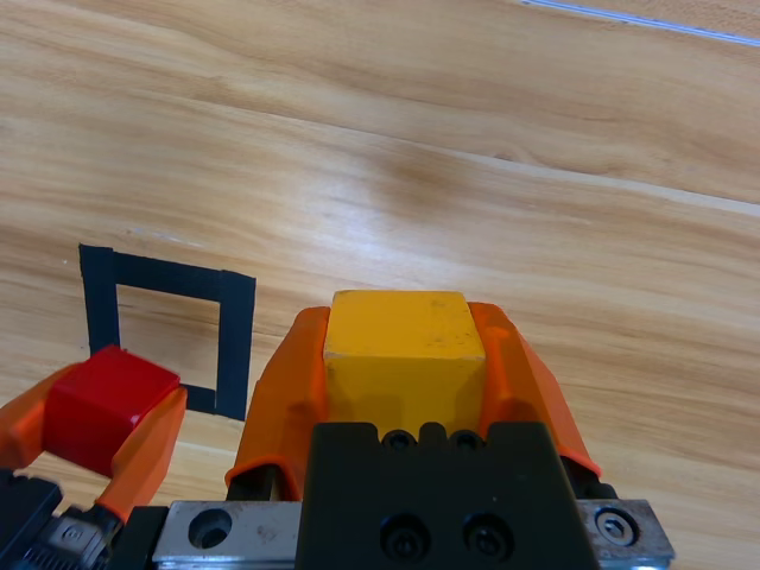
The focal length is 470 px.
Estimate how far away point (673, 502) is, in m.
0.30
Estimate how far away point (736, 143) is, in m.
0.21
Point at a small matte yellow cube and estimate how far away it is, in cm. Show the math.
Location: (405, 355)
Edge pixels: (325, 363), (483, 363)
Size in the image = 483 - 325 = 158 px
True size ≈ 3.9 cm
Distance from the camera = focal length · true size / size in the image = 470 · 3.9 / 158 = 11.6 cm
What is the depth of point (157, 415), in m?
0.21
